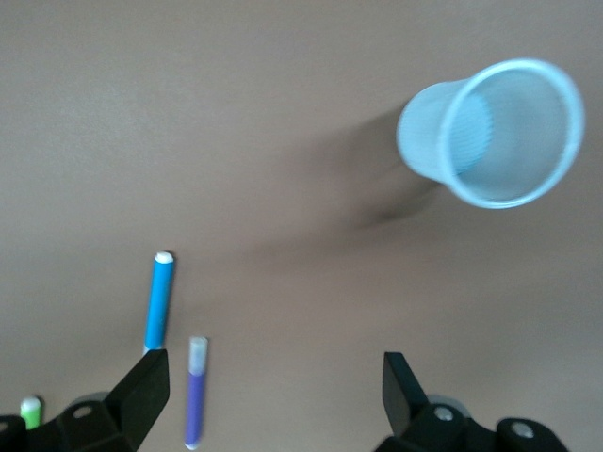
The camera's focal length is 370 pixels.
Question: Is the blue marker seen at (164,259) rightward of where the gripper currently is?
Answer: Nope

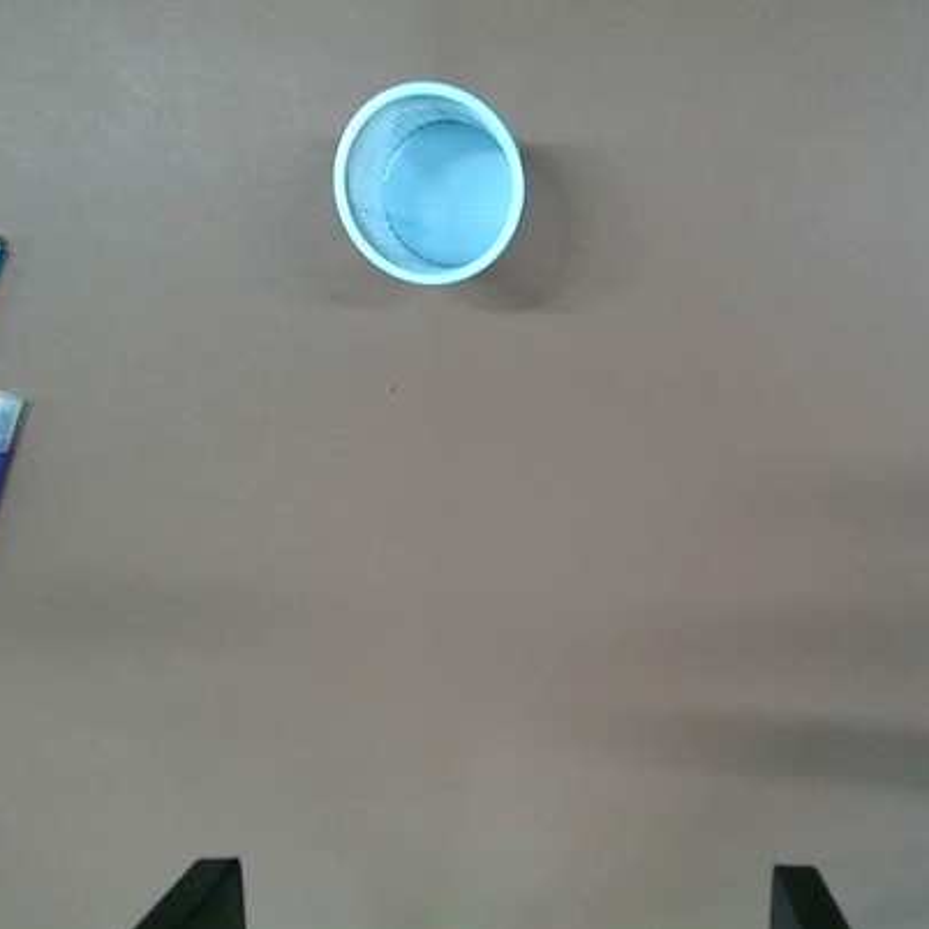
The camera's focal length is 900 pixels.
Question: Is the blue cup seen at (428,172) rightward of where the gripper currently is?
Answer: Nope

